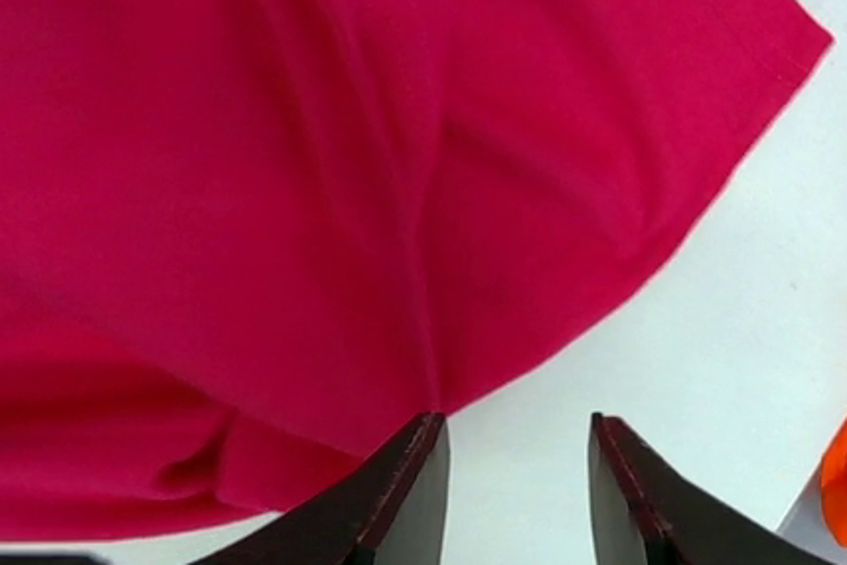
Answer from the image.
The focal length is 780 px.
the fabric seen at (x=281, y=147) sideways distance from gripper (inches): 2.1 left
the fabric seen at (x=281, y=147) range from camera (inches): 6.8
